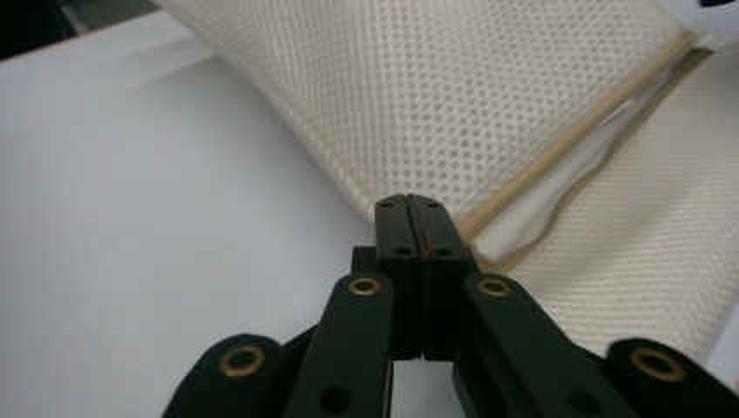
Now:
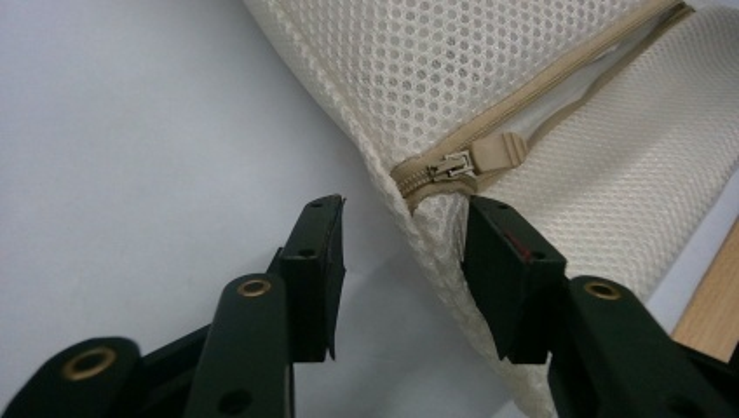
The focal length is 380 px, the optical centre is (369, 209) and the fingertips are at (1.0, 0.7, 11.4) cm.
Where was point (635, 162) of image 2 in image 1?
[666, 222]
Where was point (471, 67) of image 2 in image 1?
[483, 151]
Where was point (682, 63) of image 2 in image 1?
[705, 109]
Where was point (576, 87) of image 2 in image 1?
[593, 152]
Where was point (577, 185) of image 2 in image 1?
[606, 253]
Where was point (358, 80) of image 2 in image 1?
[378, 175]
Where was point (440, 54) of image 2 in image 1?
[455, 145]
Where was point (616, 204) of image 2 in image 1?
[649, 268]
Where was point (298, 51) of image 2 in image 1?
[323, 155]
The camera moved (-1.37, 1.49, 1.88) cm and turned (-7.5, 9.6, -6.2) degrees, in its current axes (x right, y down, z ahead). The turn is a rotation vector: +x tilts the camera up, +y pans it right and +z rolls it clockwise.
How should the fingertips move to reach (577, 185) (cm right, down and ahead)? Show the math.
Same point in image 1: (606, 253)
Lens distortion: small
Corrected for the turn = (606, 253) rotated by (7.5, -9.6, 6.2) degrees = (521, 221)
Disparity in x = 521 − 577 = -56 px
Pixels from centre = 521 − 369 = 152 px
Depth = (focal length × move right − pixels from centre × move ahead) / disparity = (380 × (-1.37) − 152 × 1.88) / (-56) = (-520.6 − 285.76) / (-56) = -806.36 / (-56) = 14.4 cm
Right of the camera = (x − centre x) × depth / focal length = (577 − 369) × 14.4 / 380 = 7.9 cm
Down from the camera = (y − centre y) × depth / focal length = (185 − 209) × 14.4 / 380 = -0.9 cm
Offset = (right, down, depth) − fingertips = (7.9, -0.9, 14.4) − (1.0, 0.7, 11.4) = (6.9, -1.6, 3.0) cm
Between the fingers? no
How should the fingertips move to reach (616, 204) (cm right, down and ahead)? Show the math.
Same point in image 1: (649, 268)
Lens distortion: small
Corrected for the turn = (649, 268) rotated by (7.5, -9.6, 6.2) degrees = (553, 238)
Disparity in x = 553 − 616 = -63 px
Pixels from centre = 553 − 369 = 184 px
Depth = (focal length × move right − pixels from centre × move ahead) / disparity = (380 × (-1.37) − 184 × 1.88) / (-63) = (-520.6 − 345.92) / (-63) = -866.52 / (-63) = 13.8 cm
Right of the camera = (x − centre x) × depth / focal length = (616 − 369) × 13.8 / 380 = 9.0 cm
Down from the camera = (y − centre y) × depth / focal length = (204 − 209) × 13.8 / 380 = -0.2 cm
Offset = (right, down, depth) − fingertips = (9.0, -0.2, 13.8) − (1.0, 0.7, 11.4) = (8.0, -0.9, 2.4) cm
Between the fingers? no
